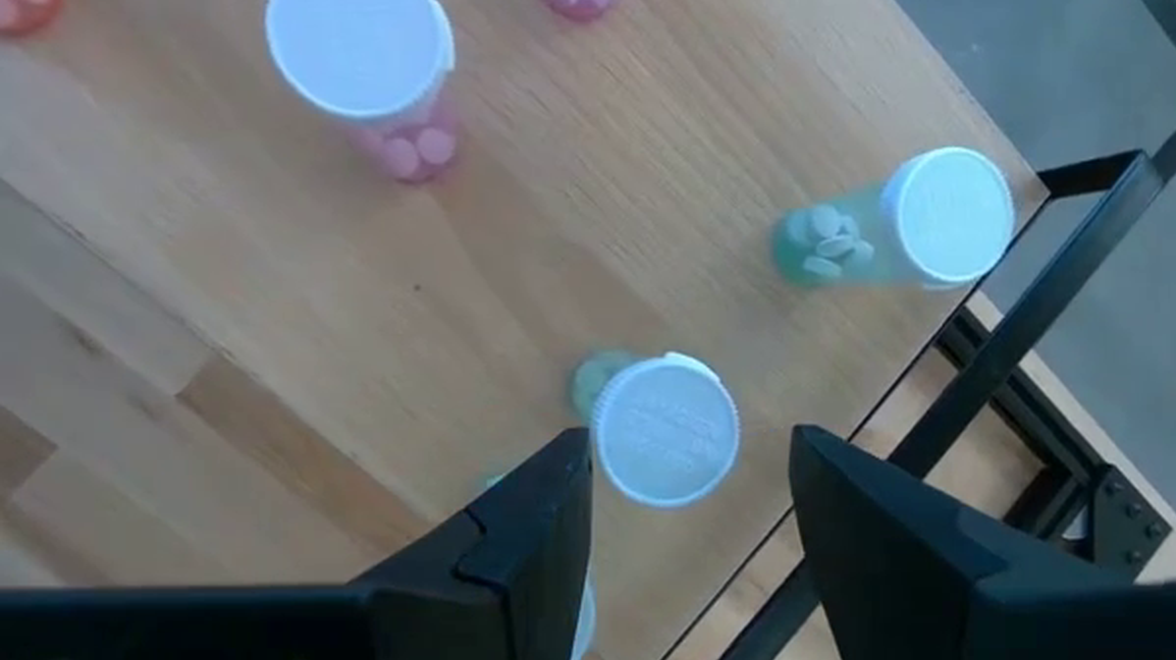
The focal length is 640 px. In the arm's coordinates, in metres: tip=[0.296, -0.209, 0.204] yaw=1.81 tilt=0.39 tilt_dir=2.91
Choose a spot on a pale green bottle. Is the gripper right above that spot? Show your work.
Pale green bottle: at (666, 425)
Spot straight below the gripper: (696, 446)
Offset right in the picture ≈ -0.005 m
Offset up in the picture ≈ 0.003 m
Picture right, in the arm's axes = (cos(yaw), sin(yaw)) = (cos(1.81), sin(1.81)) = (-0.237, 0.972)
Picture up, in the arm's axes = (-sin(yaw), cos(yaw)) = (-0.972, -0.237)
Move = offset right × picture right + offset up × picture up = -0.005 × (-0.237, 0.972) + 0.003 × (-0.972, -0.237) = (-0.002, -0.006) m
Target = tip + move = (0.296, -0.209) + (-0.002, -0.006) = (0.294, -0.215) m
Length of the move = √((-0.002)² + (-0.006)²) = 0.006 m
Lined up (within 0.02 m)? 0.006 < 0.02, so yes
